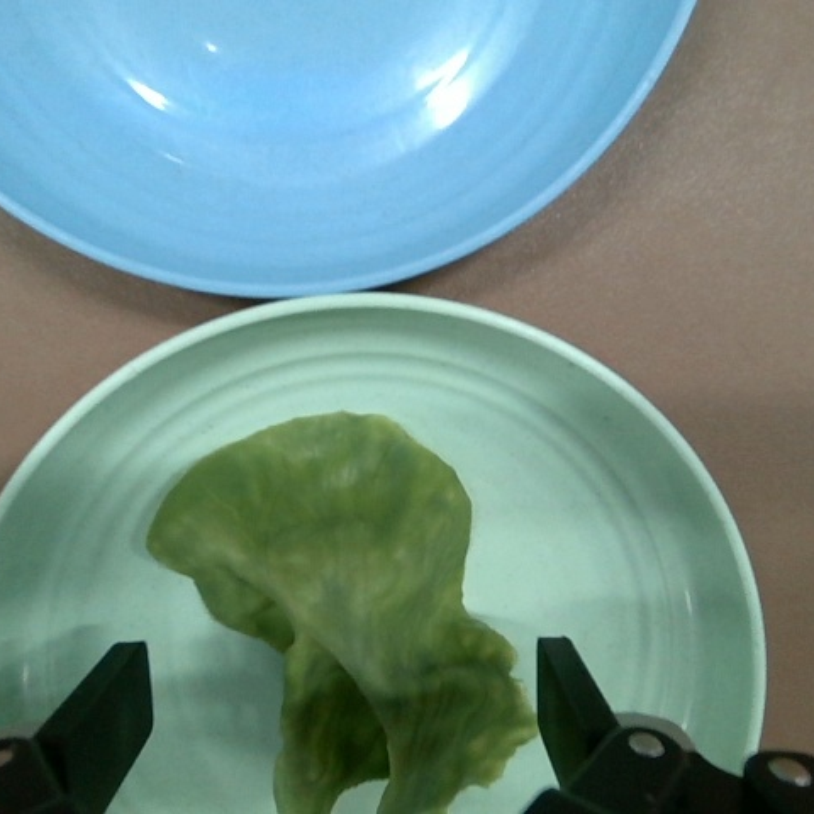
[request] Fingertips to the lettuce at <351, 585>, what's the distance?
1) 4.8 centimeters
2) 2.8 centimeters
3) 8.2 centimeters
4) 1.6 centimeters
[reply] 2
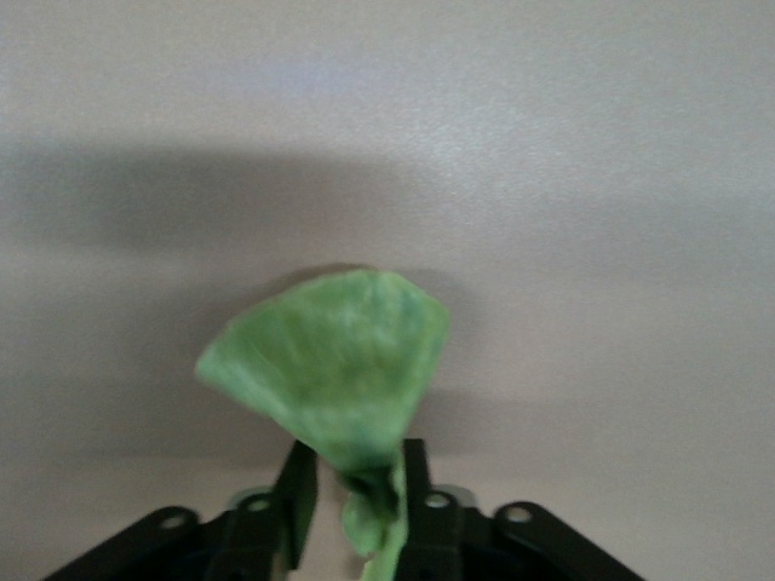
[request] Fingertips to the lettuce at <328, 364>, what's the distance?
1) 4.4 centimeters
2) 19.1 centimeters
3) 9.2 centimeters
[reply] 1
